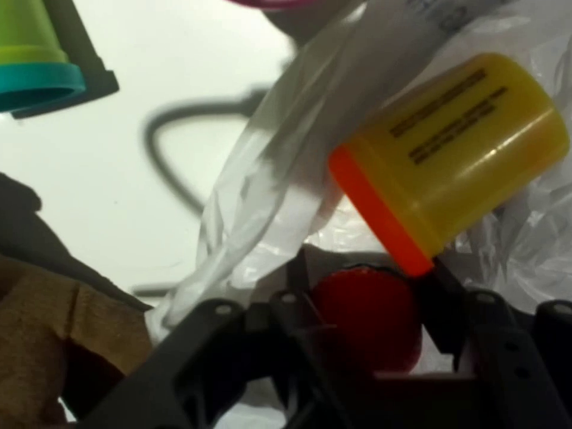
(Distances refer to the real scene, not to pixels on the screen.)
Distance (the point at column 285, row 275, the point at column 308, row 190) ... 3.1 cm.
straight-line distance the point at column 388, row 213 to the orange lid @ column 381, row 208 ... 0.2 cm.
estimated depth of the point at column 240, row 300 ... 14.1 cm.
